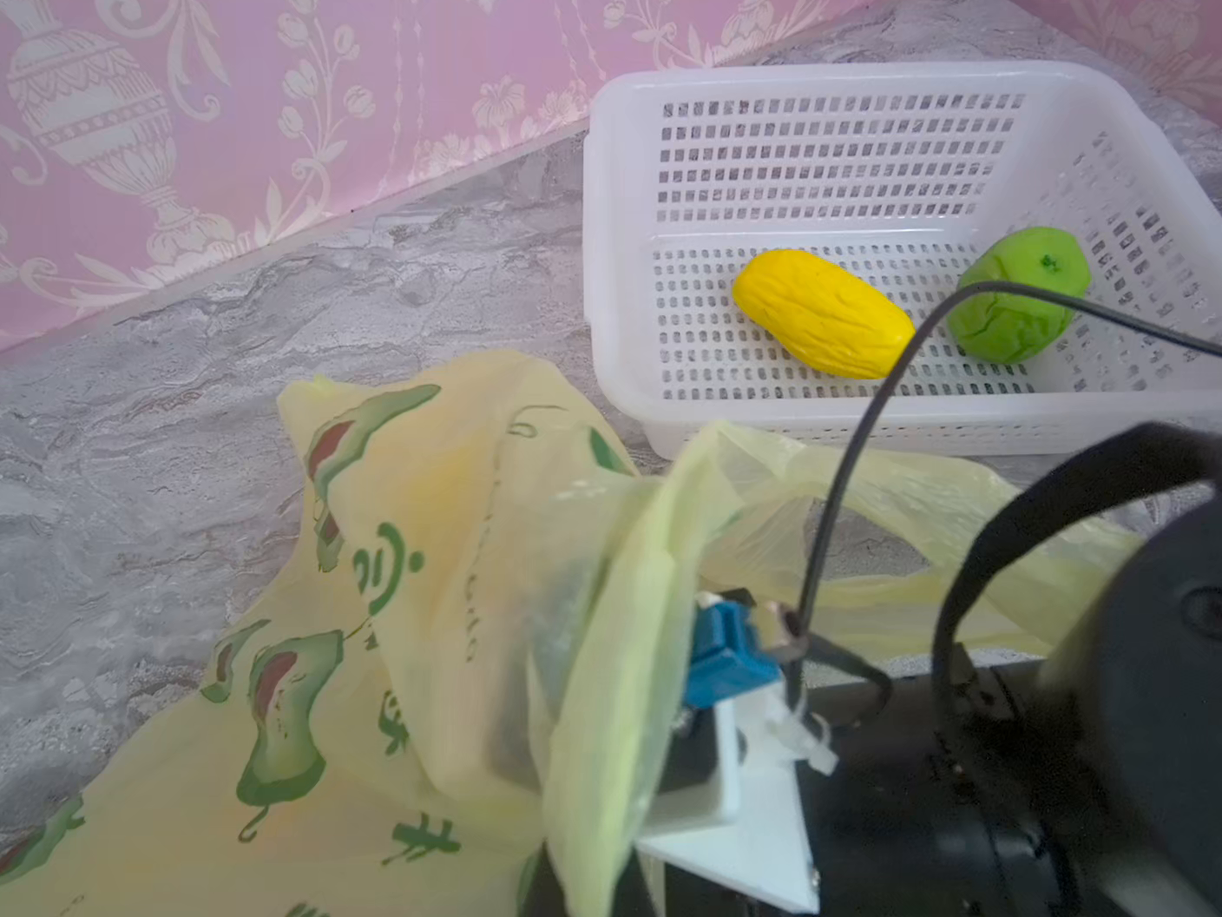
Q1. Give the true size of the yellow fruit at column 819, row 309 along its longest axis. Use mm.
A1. 114 mm.

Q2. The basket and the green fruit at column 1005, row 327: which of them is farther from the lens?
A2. The basket.

